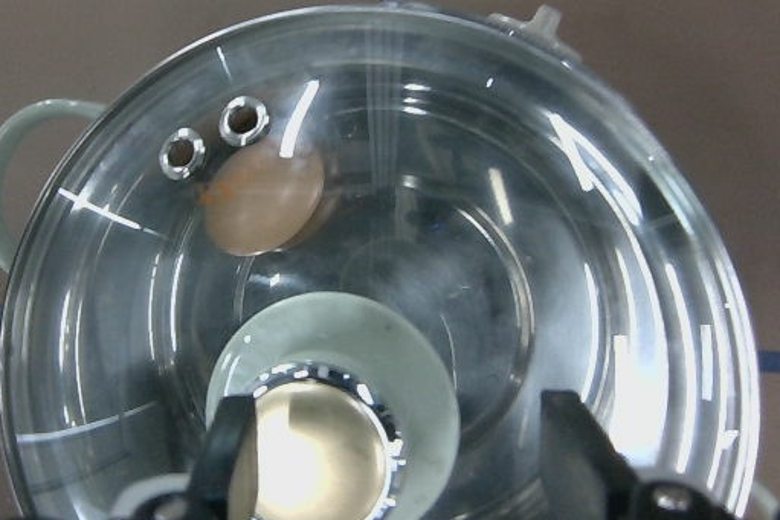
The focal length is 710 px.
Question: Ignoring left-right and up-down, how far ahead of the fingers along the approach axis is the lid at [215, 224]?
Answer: 5.0 in forward.

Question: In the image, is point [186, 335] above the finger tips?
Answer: Yes.

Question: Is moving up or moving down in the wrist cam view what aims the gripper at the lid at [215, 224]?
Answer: Up, as the camera sees it.

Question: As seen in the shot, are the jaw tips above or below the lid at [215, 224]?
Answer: The jaw tips appear below the lid at [215, 224] in the shot.

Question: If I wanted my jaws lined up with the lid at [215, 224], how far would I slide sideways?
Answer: 2.5 in left.

